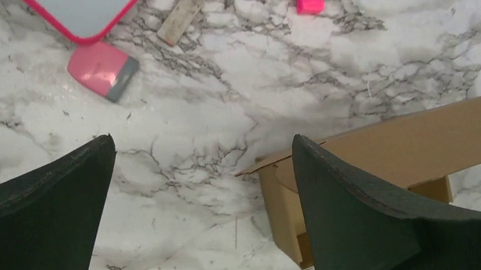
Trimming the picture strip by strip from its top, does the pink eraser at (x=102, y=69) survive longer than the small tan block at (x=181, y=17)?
yes
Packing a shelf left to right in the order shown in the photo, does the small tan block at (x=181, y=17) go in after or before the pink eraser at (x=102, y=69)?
after
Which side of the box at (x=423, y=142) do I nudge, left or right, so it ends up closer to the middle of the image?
right
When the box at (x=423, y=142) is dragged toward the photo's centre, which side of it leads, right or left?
left
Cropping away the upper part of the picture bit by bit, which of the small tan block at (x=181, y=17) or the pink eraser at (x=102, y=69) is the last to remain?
the pink eraser
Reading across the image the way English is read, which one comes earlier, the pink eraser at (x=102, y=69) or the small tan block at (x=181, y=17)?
the pink eraser
